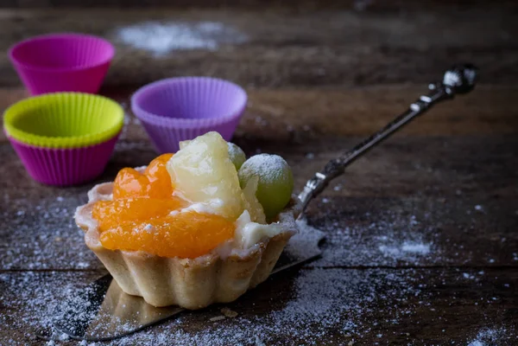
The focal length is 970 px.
**What's the range from the camera to the silver cake server? [cm]**
36.9 cm.

**How far back from the lens is the golden pastry crust? [cm]**
35.4 cm.

**How far off is the silver cake server @ 135,313 from the mandarin orange segment @ 171,235? [cm]**
4.1 cm.

**What depth does the camera see the surface at 213,142 at? [cm]**
36.4 cm.

**How far from the surface at 213,142 is the golden pastry crust @ 186,272? [cm]**
5.0 cm.

